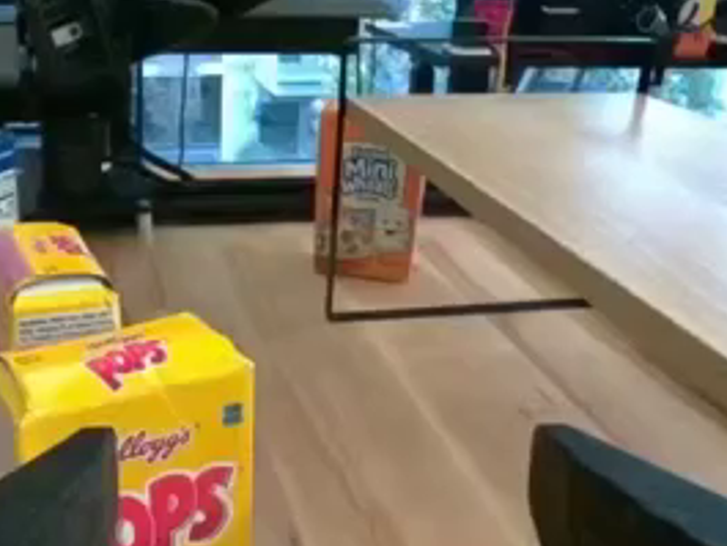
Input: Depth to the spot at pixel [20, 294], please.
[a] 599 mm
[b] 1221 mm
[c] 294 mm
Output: [c] 294 mm
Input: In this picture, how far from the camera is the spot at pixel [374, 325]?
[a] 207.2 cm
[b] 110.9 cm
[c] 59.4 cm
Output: [c] 59.4 cm
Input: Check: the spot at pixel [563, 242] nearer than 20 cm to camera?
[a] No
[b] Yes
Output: [a] No
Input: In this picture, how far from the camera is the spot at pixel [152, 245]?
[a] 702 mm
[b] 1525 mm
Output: [a] 702 mm
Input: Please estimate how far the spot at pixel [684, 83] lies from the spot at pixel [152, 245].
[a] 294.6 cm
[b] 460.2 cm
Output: [a] 294.6 cm
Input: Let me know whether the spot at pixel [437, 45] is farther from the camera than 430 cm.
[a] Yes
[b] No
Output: [b] No
